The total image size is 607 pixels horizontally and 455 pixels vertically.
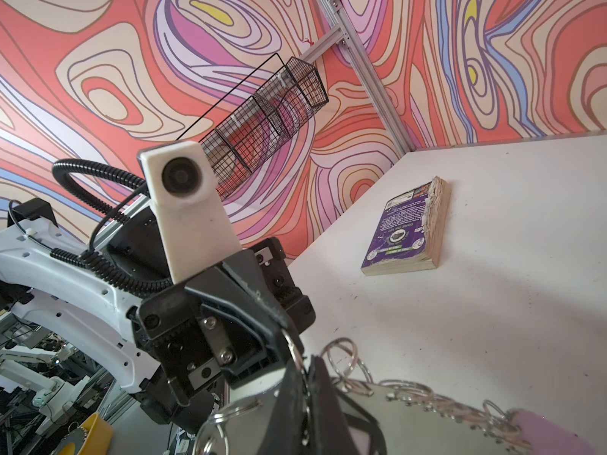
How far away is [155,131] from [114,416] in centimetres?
76.1

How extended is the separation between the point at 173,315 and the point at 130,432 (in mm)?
707

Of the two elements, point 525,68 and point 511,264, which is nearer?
point 511,264

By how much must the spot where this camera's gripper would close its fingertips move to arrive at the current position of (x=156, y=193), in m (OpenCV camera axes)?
(-0.080, -0.068, 0.046)

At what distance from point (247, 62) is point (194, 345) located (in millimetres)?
680

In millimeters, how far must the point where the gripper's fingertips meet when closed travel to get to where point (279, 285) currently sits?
105

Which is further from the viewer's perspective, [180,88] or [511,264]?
[180,88]

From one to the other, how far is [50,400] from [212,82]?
4.223 ft

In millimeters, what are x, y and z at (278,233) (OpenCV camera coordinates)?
(-77, 16, 761)

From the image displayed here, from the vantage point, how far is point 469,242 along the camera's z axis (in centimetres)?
38.2

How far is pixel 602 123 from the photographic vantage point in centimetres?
39.7

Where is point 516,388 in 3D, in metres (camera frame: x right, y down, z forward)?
(0.192, 0.135, 0.232)

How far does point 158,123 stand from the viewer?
24.42 inches

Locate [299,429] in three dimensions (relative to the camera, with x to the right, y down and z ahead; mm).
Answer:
(-1, 47, 64)

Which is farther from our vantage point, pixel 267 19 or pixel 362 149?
pixel 362 149

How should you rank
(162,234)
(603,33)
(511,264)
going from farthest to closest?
(603,33)
(511,264)
(162,234)

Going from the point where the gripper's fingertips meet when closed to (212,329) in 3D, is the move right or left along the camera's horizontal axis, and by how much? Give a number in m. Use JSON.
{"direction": "left", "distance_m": 0.050}

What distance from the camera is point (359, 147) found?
2.545 feet

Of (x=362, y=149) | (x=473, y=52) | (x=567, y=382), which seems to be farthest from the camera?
(x=362, y=149)

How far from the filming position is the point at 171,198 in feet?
0.477

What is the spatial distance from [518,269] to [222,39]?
0.737 m

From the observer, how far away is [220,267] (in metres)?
0.159

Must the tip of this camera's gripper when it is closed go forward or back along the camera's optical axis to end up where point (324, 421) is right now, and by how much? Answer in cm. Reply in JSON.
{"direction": "back", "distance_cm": 3.1}

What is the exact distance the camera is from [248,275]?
5.46 inches

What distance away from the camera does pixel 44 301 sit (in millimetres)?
327

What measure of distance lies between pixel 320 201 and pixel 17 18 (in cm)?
76.1

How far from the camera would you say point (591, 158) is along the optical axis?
1.168ft
